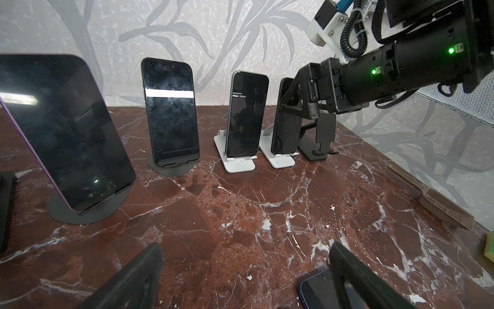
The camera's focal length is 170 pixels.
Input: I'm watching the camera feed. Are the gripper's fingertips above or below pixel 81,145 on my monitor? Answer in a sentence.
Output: In the 2D image, the gripper's fingertips are below pixel 81,145.
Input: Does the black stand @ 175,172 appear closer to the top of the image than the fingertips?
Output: Yes.
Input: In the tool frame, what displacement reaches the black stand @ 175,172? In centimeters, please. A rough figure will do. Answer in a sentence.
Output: It's 13 cm to the left, 8 cm down and 20 cm forward in the gripper's frame.
